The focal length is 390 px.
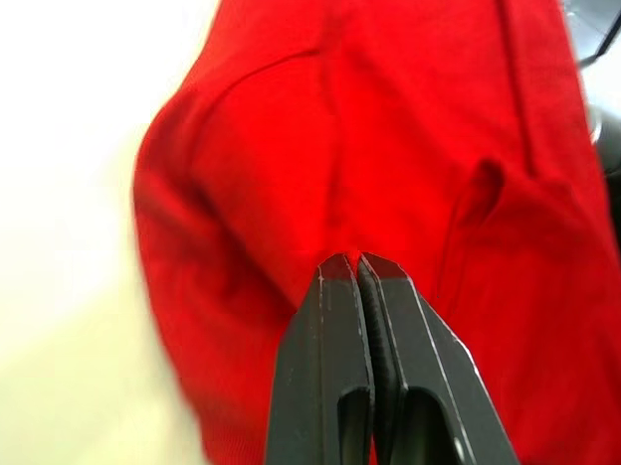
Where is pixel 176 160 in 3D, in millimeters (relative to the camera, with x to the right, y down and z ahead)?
(-43, -23, 127)

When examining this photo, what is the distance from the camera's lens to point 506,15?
8.27 inches

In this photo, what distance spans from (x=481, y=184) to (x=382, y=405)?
124 millimetres

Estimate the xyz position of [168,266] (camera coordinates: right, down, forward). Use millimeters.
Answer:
(-45, 11, 124)

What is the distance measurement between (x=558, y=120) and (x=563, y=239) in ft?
0.223

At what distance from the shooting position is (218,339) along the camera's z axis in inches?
4.56

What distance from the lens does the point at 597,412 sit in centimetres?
13.4

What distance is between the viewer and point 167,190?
0.126m

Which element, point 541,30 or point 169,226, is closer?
point 169,226

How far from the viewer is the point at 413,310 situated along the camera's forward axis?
0.225 feet

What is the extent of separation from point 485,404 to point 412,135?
0.408ft

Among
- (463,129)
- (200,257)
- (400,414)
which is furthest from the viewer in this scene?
(463,129)

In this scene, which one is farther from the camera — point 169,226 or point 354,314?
point 169,226

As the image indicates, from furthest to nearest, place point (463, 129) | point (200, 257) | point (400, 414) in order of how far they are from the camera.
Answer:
point (463, 129), point (200, 257), point (400, 414)

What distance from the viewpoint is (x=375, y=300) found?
0.072 m

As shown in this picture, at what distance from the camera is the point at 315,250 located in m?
0.111

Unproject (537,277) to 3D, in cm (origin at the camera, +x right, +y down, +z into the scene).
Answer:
(8.9, 1.8, 15.2)

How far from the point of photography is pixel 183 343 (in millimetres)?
119

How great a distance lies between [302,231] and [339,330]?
51mm

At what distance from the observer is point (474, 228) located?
0.155 metres

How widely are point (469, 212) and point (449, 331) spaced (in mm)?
100

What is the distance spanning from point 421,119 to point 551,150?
0.214ft

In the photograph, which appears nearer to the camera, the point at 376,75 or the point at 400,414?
the point at 400,414
